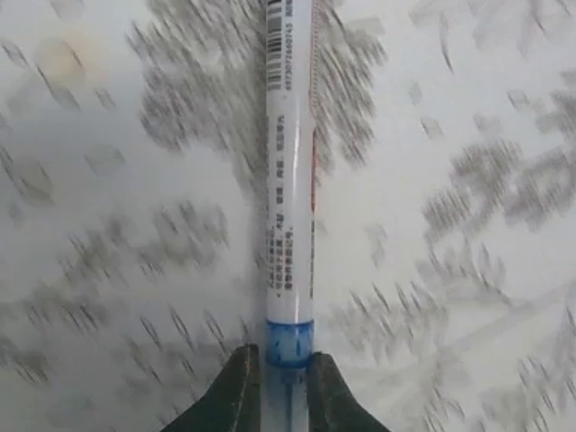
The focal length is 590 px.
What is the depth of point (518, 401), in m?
0.170
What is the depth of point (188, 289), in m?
0.146
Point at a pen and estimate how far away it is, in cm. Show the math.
Location: (291, 152)
Edges: (268, 188), (313, 188)
Size in the image = 313 - 268 = 45 px
True size ≈ 1.1 cm
Depth = focal length · true size / size in the image = 590 · 1.1 / 45 = 14.4 cm
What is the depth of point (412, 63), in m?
0.144
